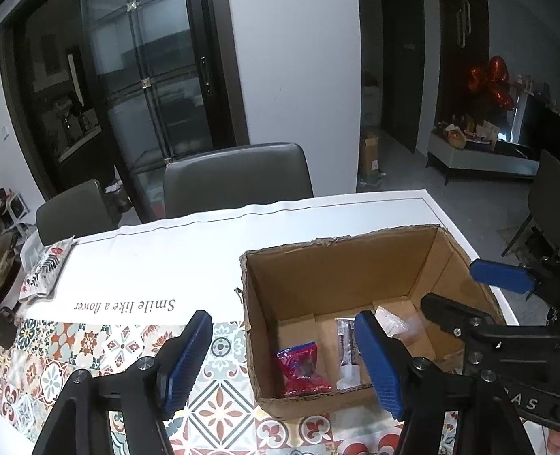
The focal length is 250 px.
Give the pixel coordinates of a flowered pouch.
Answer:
(44, 268)

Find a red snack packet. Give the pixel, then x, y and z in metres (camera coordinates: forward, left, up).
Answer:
(300, 370), at (0.250, -0.023, -0.162)

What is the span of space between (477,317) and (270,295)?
0.759 feet

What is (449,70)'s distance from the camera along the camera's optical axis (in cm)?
154.2

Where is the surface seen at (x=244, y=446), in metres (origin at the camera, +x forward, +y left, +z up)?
(0.209, 0.045, -0.259)

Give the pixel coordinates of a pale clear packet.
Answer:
(398,319)

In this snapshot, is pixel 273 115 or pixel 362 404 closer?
pixel 362 404

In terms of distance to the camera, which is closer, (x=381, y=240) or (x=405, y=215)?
(x=381, y=240)

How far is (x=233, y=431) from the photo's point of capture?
8.87 inches

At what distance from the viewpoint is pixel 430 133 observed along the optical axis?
6.550 ft

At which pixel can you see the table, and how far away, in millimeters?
(189,241), 508 millimeters

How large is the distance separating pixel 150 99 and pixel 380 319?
1444 millimetres

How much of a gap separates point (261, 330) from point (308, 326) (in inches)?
3.46

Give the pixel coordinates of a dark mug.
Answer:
(1, 325)

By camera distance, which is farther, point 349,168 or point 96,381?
point 349,168

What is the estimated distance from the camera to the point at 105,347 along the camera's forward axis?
0.32 meters

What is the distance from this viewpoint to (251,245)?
480 millimetres

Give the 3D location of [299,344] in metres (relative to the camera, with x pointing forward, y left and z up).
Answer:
(0.302, -0.026, -0.153)

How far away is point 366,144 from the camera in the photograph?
1.31 meters

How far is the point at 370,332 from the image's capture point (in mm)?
95

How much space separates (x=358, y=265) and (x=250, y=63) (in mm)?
1107

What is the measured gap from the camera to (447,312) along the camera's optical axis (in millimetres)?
114

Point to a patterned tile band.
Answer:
(96, 351)
